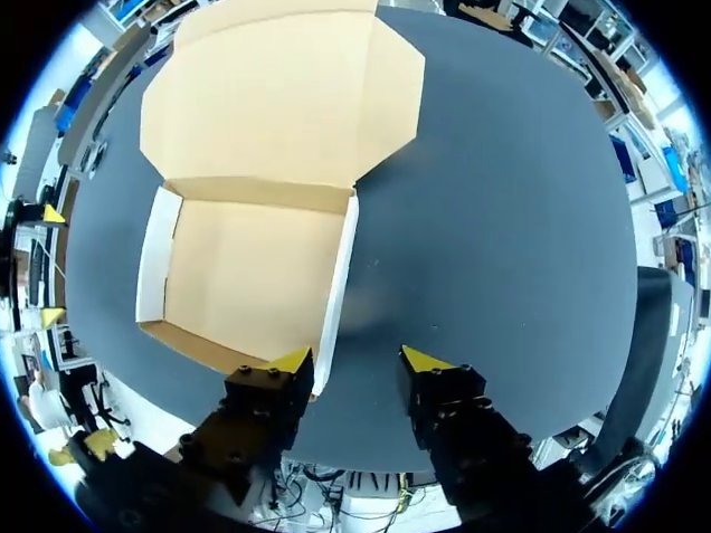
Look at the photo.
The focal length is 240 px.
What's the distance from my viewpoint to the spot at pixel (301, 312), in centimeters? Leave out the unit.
19.0

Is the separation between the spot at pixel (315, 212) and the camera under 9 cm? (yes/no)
No.

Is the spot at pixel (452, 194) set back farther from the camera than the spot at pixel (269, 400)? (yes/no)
Yes.

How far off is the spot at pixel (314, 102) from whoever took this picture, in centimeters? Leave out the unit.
13.2

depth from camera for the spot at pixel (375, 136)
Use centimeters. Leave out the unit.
14.2

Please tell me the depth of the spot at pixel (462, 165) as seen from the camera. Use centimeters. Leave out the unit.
19.6

